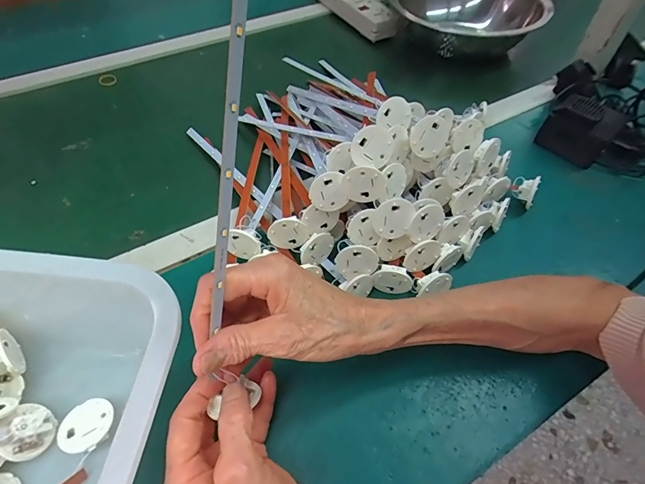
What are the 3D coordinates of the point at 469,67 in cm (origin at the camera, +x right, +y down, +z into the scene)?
(24.7, -29.3, 63.0)

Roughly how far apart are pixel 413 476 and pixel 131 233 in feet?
1.19

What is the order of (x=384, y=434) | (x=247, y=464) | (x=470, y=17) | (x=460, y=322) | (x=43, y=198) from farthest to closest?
(x=470, y=17)
(x=43, y=198)
(x=384, y=434)
(x=460, y=322)
(x=247, y=464)

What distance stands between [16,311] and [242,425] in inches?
8.91

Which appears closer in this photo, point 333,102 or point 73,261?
point 73,261

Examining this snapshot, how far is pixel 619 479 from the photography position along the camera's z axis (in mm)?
922

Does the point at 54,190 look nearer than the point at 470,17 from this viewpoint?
Yes

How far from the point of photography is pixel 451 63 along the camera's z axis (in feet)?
2.07

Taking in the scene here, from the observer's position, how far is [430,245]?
348mm

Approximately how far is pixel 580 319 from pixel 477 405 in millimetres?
105

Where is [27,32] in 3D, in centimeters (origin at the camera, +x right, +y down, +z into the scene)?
(-55.9, -39.6, 71.1)

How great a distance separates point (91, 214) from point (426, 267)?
38.0 centimetres

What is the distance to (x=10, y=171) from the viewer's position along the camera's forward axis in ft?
1.59

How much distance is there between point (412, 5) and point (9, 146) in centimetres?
67.7

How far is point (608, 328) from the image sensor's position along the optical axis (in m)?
0.27

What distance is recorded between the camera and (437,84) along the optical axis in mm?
704

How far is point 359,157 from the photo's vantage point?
1.078ft

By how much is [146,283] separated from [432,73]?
0.62m

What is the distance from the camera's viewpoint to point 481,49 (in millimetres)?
592

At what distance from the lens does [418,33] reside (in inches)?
24.05

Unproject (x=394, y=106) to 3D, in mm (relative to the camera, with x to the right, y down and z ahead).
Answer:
(69, -129, 355)

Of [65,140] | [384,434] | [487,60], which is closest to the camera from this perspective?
[384,434]

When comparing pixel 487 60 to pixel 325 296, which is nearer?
pixel 325 296
